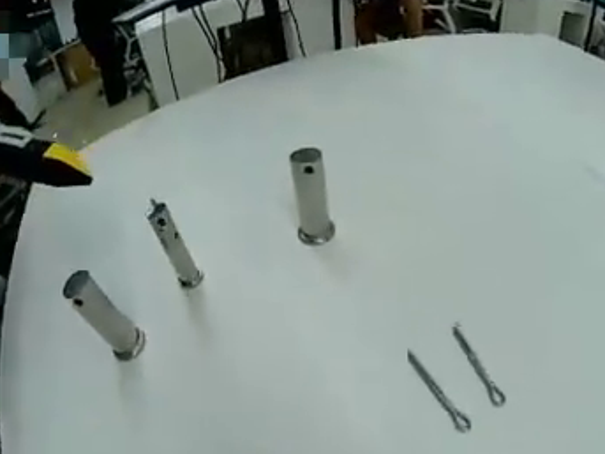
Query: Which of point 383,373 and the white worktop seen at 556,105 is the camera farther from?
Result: The white worktop seen at 556,105
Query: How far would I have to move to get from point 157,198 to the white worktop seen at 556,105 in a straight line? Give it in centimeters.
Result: 49.5 centimeters
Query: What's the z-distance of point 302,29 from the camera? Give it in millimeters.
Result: 1875 millimeters
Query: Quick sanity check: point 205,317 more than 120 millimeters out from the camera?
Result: Yes
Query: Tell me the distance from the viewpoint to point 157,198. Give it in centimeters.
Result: 33.6 centimeters
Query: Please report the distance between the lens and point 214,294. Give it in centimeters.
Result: 23.7 centimeters
